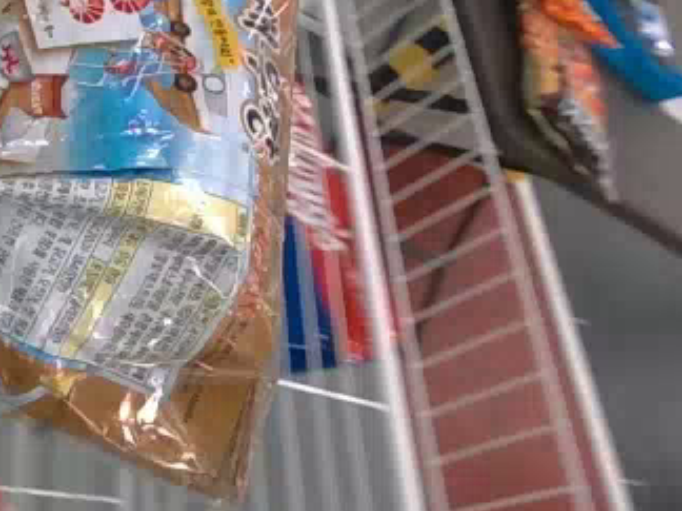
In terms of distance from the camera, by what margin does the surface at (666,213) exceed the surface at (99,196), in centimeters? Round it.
136
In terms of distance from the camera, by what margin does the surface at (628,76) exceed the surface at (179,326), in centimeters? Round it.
150
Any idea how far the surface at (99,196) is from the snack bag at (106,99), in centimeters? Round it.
3
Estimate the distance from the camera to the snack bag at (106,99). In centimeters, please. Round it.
20
